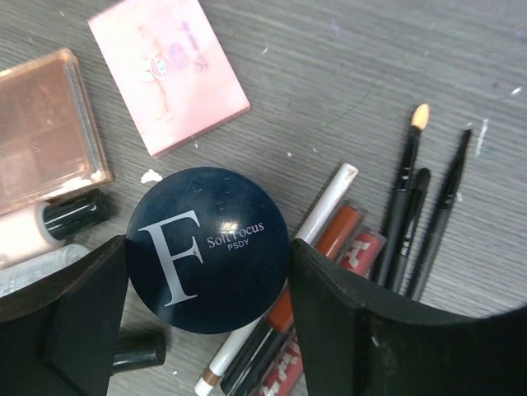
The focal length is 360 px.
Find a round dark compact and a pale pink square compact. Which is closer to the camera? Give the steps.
Round dark compact: at (207, 235), depth ≈ 13.0 cm
Pale pink square compact: at (180, 90), depth ≈ 16.4 cm
Depths: 13.0 < 16.4
Closer to the camera: round dark compact
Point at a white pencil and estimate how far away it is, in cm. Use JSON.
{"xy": [342, 179], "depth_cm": 16.1}
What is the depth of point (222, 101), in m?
0.162
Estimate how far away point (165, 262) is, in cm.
13.2
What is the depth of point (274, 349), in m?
0.159
